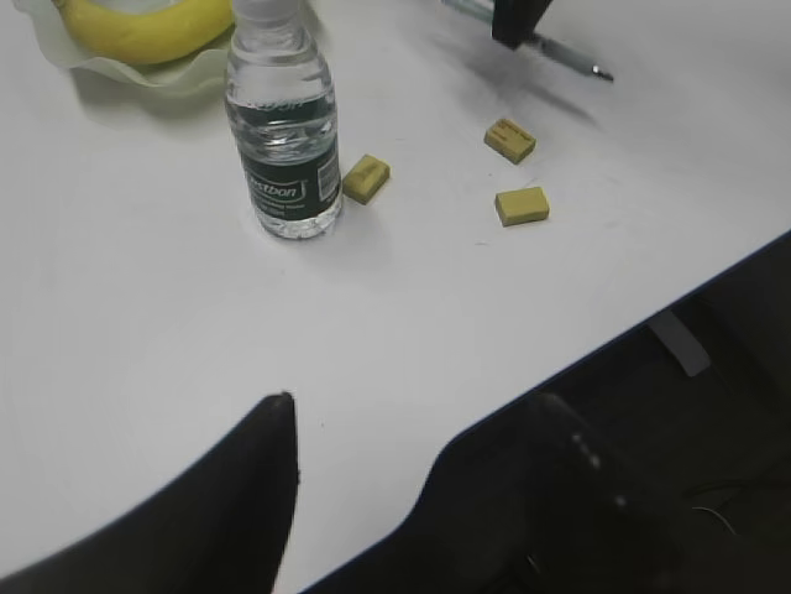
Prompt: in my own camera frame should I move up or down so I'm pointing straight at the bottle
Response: Up, as the camera sees it.

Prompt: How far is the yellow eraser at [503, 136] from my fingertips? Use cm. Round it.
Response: approx 35 cm

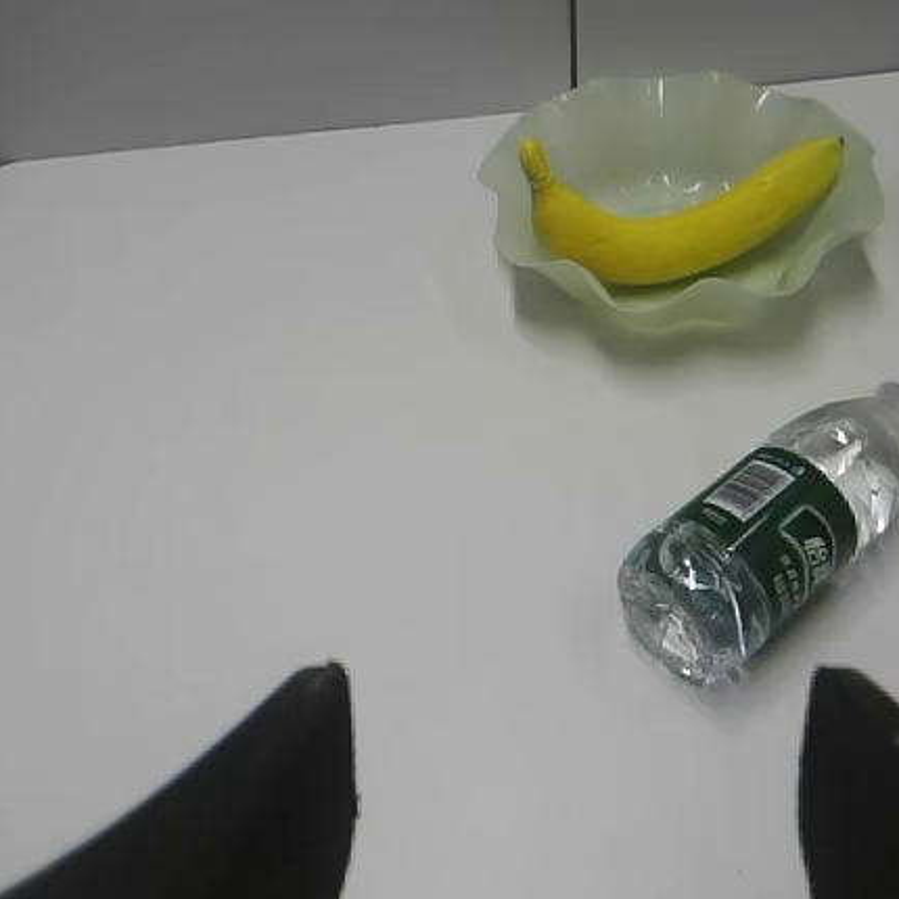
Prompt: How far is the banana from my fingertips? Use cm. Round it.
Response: approx 44 cm

